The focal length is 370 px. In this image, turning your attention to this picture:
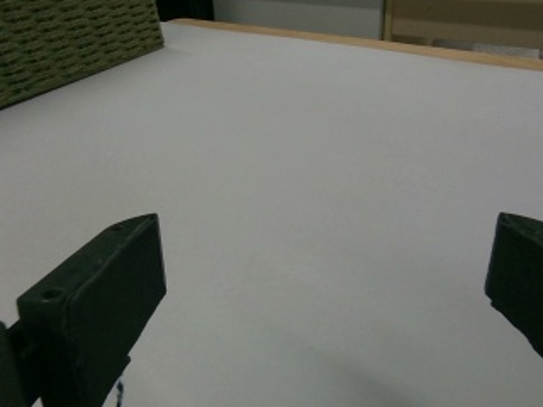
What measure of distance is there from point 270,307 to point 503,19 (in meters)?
1.412

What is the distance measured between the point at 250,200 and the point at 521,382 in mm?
159

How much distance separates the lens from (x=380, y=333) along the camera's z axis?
0.150 metres

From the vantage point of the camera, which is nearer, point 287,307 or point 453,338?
point 453,338

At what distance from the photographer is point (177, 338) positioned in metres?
0.161

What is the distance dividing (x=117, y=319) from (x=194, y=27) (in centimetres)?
58.4

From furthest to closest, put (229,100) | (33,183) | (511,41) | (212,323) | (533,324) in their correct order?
(511,41)
(229,100)
(33,183)
(212,323)
(533,324)

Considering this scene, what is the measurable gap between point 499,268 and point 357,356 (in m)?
0.076

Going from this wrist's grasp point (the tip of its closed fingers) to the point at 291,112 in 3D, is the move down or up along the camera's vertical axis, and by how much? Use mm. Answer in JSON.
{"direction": "up", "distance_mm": 83}

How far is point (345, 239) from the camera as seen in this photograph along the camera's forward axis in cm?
19.3

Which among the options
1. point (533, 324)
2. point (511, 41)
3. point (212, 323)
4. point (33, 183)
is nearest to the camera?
point (533, 324)

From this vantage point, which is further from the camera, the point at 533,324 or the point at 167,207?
the point at 167,207

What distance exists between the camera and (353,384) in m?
0.136

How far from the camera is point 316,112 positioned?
0.308m

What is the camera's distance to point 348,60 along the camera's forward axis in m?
0.397

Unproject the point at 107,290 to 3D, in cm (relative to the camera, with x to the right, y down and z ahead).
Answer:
(-3.1, 1.7, 7.2)

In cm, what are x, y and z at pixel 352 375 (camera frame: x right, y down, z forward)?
(3.1, 6.6, 13.8)

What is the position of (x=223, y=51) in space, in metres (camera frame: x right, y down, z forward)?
(-0.060, -0.189, 0.463)

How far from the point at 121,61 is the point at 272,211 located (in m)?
0.357

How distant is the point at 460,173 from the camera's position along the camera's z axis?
224mm

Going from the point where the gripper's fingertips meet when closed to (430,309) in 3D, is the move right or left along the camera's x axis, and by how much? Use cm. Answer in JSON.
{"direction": "right", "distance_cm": 5.3}

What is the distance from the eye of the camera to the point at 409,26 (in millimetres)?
1355

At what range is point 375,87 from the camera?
1.096 feet

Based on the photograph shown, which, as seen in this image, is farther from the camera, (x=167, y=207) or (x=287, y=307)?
(x=167, y=207)

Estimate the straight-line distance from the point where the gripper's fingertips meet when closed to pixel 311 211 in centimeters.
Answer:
10.2

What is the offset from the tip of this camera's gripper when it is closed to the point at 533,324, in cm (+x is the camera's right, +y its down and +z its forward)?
(4.2, 2.0, -3.5)

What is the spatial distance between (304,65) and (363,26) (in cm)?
121.0
